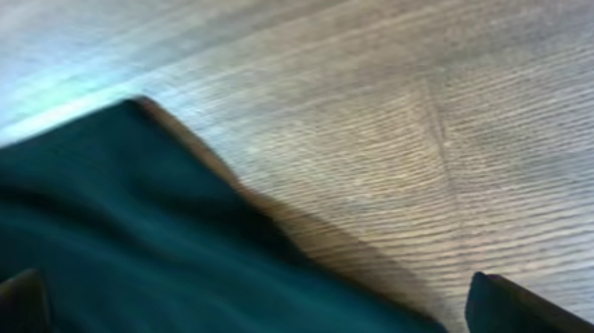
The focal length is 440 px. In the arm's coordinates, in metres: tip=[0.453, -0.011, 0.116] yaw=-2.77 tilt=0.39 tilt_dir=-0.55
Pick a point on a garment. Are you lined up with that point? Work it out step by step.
Garment: at (190, 294)
Where the gripper would land: (332, 174)
Error right in the picture ≈ -0.078 m
Error up in the picture ≈ -0.074 m
Picture right, in the arm's axes = (cos(yaw), sin(yaw)) = (cos(-2.77), sin(-2.77)) = (-0.932, -0.363)
Picture up, in the arm's axes = (-sin(yaw), cos(yaw)) = (0.363, -0.932)
Move = error right × picture right + error up × picture up = -0.078 × (-0.932, -0.363) + (-0.074) × (0.363, -0.932) = (0.046, 0.097) m
New position = tip + move = (0.453, -0.011) + (0.046, 0.097) = (0.499, 0.086) m
Length of the move = √(0.046² + 0.097²) = 0.107 m
Lined up (within 0.02 m)? 0.107 ≥ 0.02, so no
